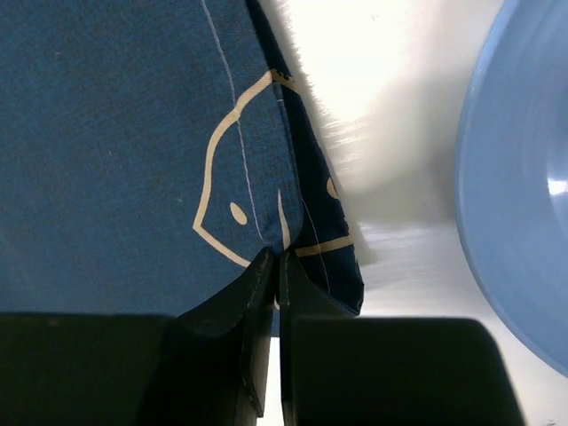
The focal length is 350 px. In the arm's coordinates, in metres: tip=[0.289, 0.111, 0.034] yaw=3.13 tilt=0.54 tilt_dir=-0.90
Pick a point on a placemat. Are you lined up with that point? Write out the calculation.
Placemat: at (115, 134)
Where the gripper would land: (293, 234)
Error right in the picture ≈ -0.090 m
Error up in the picture ≈ 0.042 m
Picture right, in the arm's axes = (cos(yaw), sin(yaw)) = (cos(3.13), sin(3.13)) = (-1.000, 0.012)
Picture up, in the arm's axes = (-sin(yaw), cos(yaw)) = (-0.012, -1.000)
Move = error right · picture right + error up · picture up = -0.090 · (-1.000, 0.012) + 0.042 · (-0.012, -1.000) = (0.089, -0.043) m
Target = tip + move = (0.289, 0.111) + (0.089, -0.043) = (0.378, 0.068) m
Length of the move = √(0.089² + (-0.043)²) = 0.099 m
Lined up (within 0.02 m)? 0.099 ≥ 0.02, so no
